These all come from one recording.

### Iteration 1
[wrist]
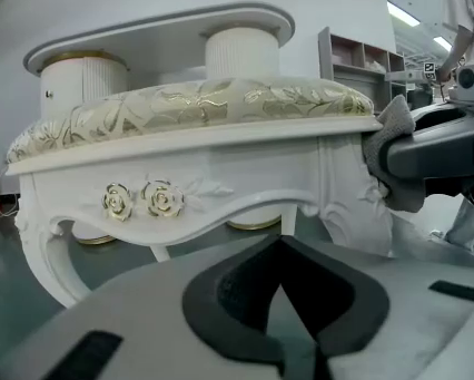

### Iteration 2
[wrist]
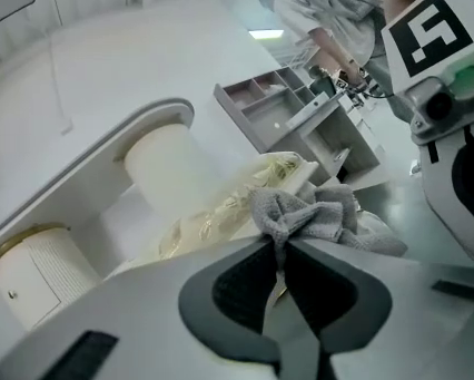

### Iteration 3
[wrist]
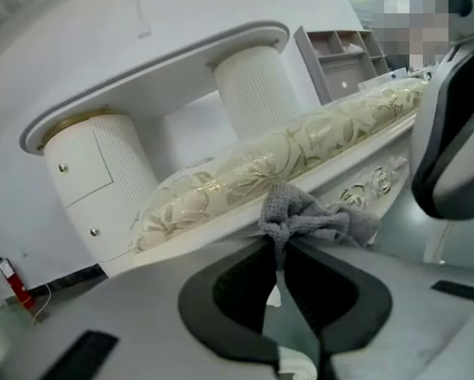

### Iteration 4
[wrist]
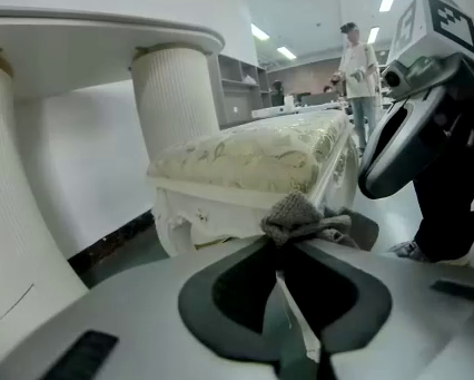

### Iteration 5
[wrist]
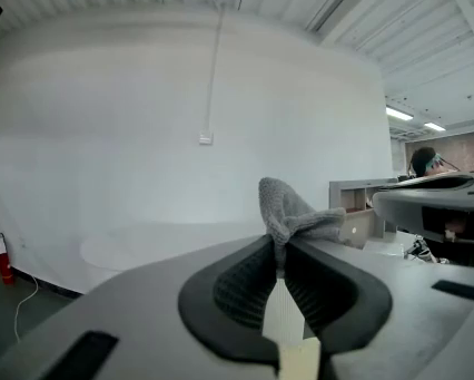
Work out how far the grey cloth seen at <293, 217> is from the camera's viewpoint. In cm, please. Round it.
around 10 centimeters
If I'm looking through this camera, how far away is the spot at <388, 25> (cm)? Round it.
around 64 centimeters
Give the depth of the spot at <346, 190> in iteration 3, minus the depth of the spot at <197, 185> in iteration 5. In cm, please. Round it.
-102 centimeters
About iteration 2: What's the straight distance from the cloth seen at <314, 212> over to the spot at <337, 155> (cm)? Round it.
around 139 centimeters
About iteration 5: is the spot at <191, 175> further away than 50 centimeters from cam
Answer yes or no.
yes
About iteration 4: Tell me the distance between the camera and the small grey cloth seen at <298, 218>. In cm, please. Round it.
around 10 centimeters
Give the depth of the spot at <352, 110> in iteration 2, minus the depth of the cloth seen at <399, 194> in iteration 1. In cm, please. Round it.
98 centimeters
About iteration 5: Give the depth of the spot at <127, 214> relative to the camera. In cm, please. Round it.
around 110 centimeters
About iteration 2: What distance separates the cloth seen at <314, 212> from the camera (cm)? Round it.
around 10 centimeters
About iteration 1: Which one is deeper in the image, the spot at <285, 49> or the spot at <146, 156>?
the spot at <285, 49>
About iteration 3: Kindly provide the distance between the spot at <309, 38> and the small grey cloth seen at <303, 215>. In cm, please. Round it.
around 138 centimeters
